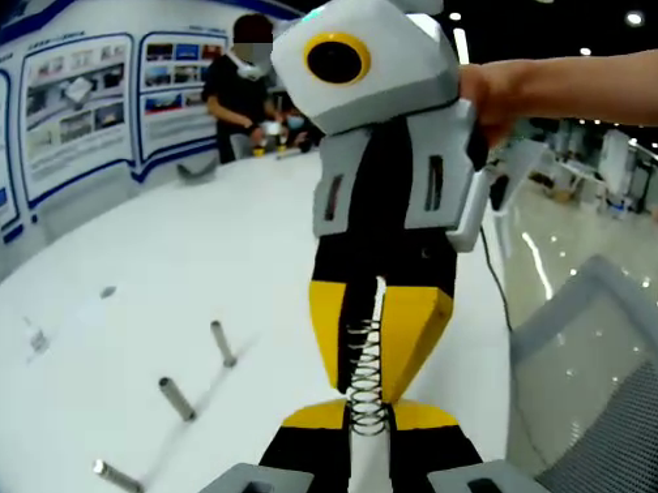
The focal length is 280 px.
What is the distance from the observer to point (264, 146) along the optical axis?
1.418 metres

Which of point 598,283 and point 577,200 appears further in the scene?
point 577,200

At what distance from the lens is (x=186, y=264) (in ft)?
1.462

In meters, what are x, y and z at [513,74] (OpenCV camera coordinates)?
(0.112, -0.115, 0.123)

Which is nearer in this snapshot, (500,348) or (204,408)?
(204,408)

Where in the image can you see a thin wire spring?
(366,368)

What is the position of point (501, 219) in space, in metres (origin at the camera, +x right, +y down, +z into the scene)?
(0.628, -0.111, 0.873)

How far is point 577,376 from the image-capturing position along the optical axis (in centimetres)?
17.4

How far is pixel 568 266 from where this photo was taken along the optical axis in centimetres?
183.5

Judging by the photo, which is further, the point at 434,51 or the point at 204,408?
the point at 204,408

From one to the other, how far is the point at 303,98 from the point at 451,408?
0.268 meters

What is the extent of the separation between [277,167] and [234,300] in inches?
34.56

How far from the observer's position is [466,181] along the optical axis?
9.2 cm

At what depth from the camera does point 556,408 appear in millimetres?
174

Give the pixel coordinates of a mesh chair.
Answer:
(618, 382)

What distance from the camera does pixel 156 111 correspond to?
5.626 feet

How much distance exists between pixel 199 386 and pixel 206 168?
901 mm

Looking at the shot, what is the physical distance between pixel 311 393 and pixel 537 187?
579.9 cm

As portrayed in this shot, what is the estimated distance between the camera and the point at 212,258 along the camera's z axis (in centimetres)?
45.8

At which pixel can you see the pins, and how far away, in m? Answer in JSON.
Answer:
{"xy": [176, 398], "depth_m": 0.183}
